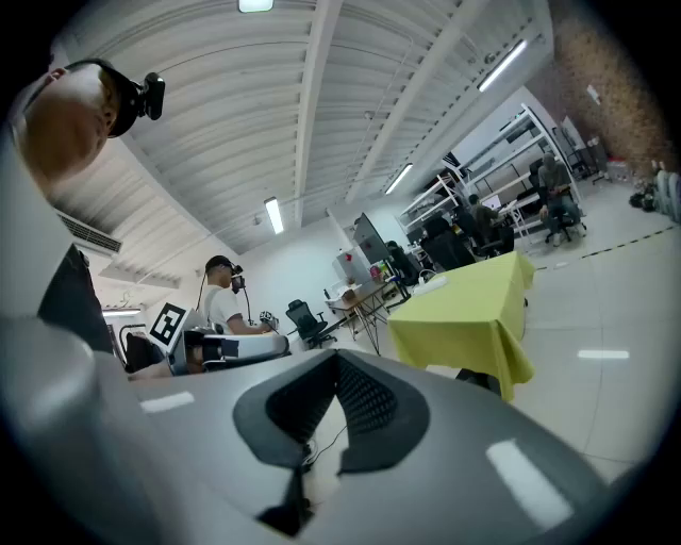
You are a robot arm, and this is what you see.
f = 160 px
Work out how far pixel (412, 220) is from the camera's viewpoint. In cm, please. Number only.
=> 482.9
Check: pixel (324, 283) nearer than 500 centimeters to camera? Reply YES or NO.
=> YES.
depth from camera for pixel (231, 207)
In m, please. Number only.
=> 2.214
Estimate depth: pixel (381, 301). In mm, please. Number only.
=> 3631
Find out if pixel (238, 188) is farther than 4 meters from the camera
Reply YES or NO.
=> NO.
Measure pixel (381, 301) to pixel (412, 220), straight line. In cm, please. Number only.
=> 298.3
